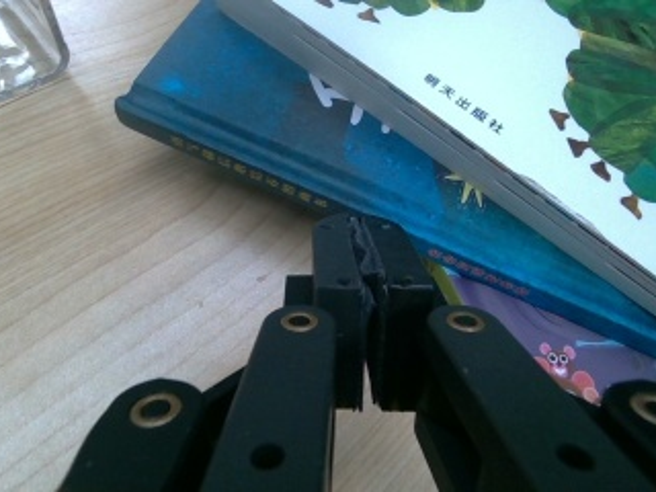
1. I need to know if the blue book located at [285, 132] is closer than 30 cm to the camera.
Yep
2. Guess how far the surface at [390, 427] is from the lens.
About 12.5 cm.
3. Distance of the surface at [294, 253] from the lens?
Estimated at 14.2 cm.
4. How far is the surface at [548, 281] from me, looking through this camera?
Roughly 12.1 cm.
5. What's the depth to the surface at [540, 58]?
About 13.6 cm.
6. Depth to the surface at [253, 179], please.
The depth is 12.5 cm.
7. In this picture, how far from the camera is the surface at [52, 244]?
12.9 cm or so.
